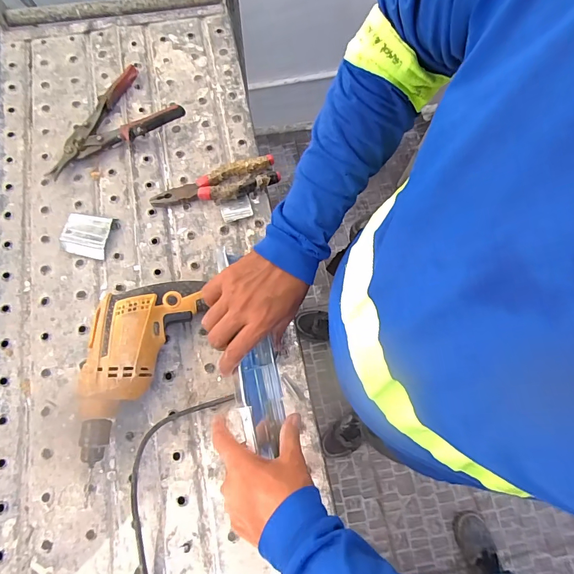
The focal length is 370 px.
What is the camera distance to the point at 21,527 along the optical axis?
44.2 cm

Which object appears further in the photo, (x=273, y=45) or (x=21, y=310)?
(x=273, y=45)

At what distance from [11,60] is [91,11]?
177 mm

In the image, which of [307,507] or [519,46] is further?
[307,507]

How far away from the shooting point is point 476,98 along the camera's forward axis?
20.5cm

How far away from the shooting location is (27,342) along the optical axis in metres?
0.508

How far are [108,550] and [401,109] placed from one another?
0.577 metres

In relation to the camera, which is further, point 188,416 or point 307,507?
point 188,416

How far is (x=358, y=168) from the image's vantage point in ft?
1.210

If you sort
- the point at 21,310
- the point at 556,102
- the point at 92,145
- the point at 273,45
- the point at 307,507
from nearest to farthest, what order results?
the point at 556,102 → the point at 307,507 → the point at 21,310 → the point at 92,145 → the point at 273,45

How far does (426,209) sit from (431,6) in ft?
0.543

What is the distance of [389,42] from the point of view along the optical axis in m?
0.322

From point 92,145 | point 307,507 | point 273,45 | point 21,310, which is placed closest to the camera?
point 307,507

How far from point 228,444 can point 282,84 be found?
140.7cm

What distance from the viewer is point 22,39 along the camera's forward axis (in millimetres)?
668

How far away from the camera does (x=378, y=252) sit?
0.960 feet

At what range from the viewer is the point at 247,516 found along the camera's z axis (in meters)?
0.327

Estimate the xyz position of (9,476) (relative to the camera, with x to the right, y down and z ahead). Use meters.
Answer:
(-0.339, 0.231, 0.457)

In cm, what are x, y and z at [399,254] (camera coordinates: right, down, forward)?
(7.8, -2.3, 26.2)

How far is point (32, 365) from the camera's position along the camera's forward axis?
50.0 cm

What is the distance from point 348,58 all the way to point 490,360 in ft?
0.948

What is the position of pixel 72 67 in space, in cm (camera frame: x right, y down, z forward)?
(-37.5, -38.4, 65.6)

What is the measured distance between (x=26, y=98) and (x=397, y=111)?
63.5 centimetres
